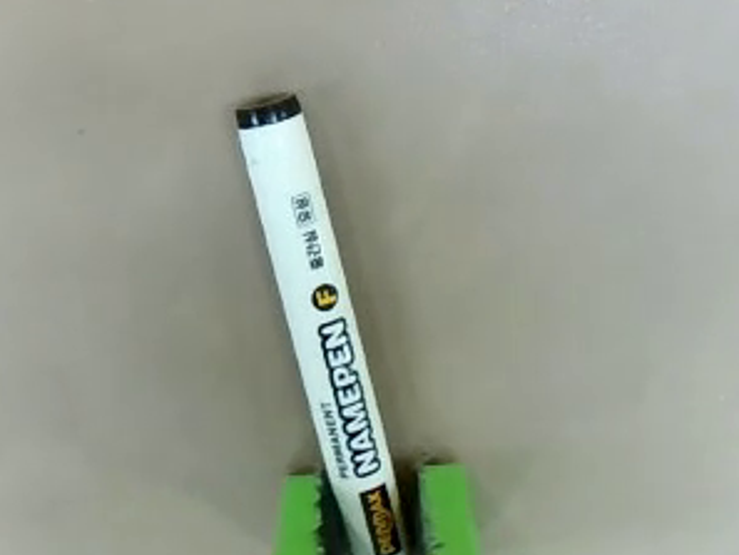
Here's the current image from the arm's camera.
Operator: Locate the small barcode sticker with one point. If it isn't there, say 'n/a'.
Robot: n/a
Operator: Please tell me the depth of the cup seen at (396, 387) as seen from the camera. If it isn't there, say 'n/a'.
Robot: n/a
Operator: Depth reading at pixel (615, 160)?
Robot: Approximately 150 mm.
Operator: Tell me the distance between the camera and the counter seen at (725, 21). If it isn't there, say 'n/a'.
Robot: Approximately 142 mm.
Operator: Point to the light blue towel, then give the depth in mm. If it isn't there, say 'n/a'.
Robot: n/a
